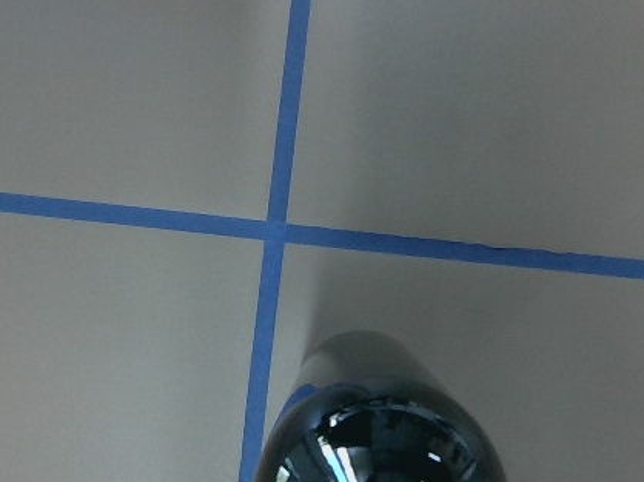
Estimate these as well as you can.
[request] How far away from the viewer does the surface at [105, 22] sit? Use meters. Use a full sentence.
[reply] The distance from the camera to the surface at [105, 22] is 0.370 meters.
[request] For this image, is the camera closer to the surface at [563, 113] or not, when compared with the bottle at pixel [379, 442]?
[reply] No.
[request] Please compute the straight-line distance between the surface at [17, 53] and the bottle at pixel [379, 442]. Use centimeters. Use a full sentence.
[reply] A straight line from the surface at [17, 53] to the bottle at pixel [379, 442] would be 29.3 centimeters long.
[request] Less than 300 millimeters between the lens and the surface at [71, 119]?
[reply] No.
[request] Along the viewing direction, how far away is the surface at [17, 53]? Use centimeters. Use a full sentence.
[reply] The depth of the surface at [17, 53] is 37.1 centimeters.
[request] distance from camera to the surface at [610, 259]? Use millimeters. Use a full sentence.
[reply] The range from the camera to the surface at [610, 259] is 360 millimeters.
